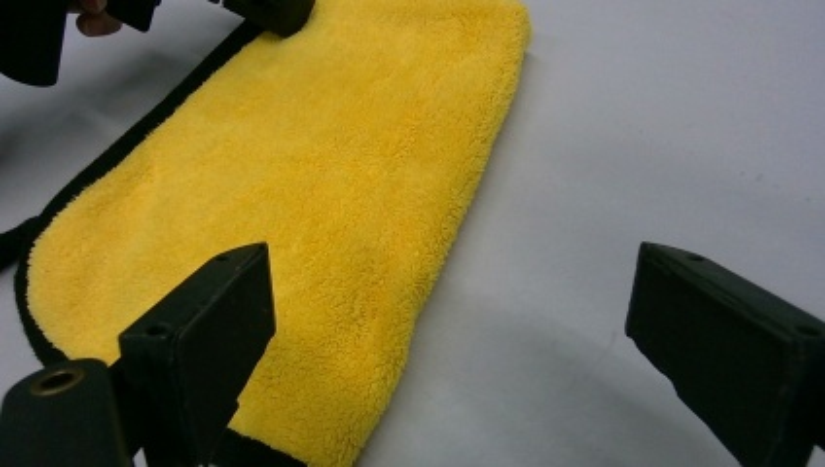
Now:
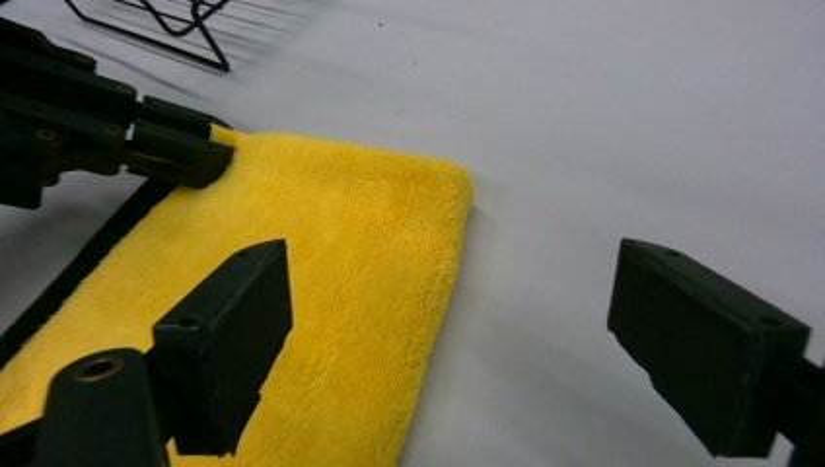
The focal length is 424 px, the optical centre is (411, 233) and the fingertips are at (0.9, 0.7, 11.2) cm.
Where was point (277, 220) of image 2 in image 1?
[358, 52]
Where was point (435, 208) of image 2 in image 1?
[500, 34]
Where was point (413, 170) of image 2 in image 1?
[481, 6]
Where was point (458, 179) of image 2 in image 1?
[520, 13]
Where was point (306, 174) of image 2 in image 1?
[383, 17]
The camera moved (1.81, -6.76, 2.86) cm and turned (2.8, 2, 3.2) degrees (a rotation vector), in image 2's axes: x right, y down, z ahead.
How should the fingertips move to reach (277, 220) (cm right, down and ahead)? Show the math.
Same point in image 1: (358, 52)
Lens distortion: small
Corrected for the turn = (358, 52) rotated by (-2.8, -2, -3.2) degrees = (335, 79)
Shift in y = 79 − 220 = -141 px
Pixels from centre = 79 − 233 = -154 px
Depth = (focal length × move down − pixels from centre × move ahead) / shift = (424 × (-6.76) − (-154) × 2.86) / (-141) = (-2866.24 − (-440.44)) / (-141) = -2425.8 / (-141) = 17.2 cm
Right of the camera = (x − centre x) × depth / focal length = (277 − 411) × 17.2 / 424 = -5.4 cm
Down from the camera = (y − centre y) × depth / focal length = (220 − 233) × 17.2 / 424 = -0.5 cm
From the fingertips = (right, down, depth) − fingertips = (-5.4, -0.5, 17.2) − (0.9, 0.7, 11.2) = (-6.3, -1.2, 6.0) cm
Would the fingertips close on that exact spot? no
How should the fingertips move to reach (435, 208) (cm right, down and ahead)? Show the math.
Same point in image 1: (500, 34)
Lens distortion: small
Corrected for the turn = (500, 34) rotated by (-2.8, -2, -3.2) degrees = (473, 56)
Shift in y = 56 − 208 = -152 px
Pixels from centre = 56 − 233 = -177 px
Depth = (focal length × move down − pixels from centre × move ahead) / shift = (424 × (-6.76) − (-177) × 2.86) / (-152) = (-2866.24 − (-506.22)) / (-152) = -2360.02 / (-152) = 15.5 cm
Right of the camera = (x − centre x) × depth / focal length = (435 − 411) × 15.5 / 424 = 0.9 cm
Down from the camera = (y − centre y) × depth / focal length = (208 − 233) × 15.5 / 424 = -0.9 cm
From the fingertips = (right, down, depth) − fingertips = (0.9, -0.9, 15.5) − (0.9, 0.7, 11.2) = (0.0, -1.6, 4.3) cm
Would the fingertips close on that exact spot? no
